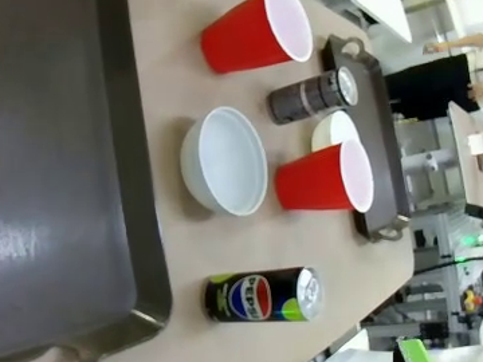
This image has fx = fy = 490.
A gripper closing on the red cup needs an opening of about 8.5 centimeters.
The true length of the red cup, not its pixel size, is 13.8 centimeters.
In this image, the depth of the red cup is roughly 65.1 centimeters.
